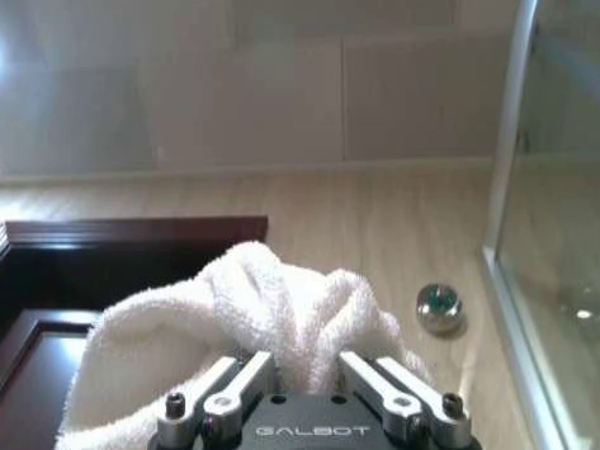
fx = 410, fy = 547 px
Input: Checking: how far is the spot at pixel 482,268 from my camera right now? A rough figure will do.
Output: 0.9 m
Input: Between the spot at pixel 292,255 and the spot at pixel 76,216, which is nearer the lens?
Output: The spot at pixel 292,255
Input: From this vantage point, how far off is the spot at pixel 70,165? A rough figure will do.
Output: 1.4 m
Input: Which is nearer to the camera, would you say: the spot at pixel 462,3 or the spot at pixel 95,159?
Output: The spot at pixel 462,3
Input: Could you estimate how far the spot at pixel 1,175 is from the camera? A rough figure will do.
Output: 1.4 m
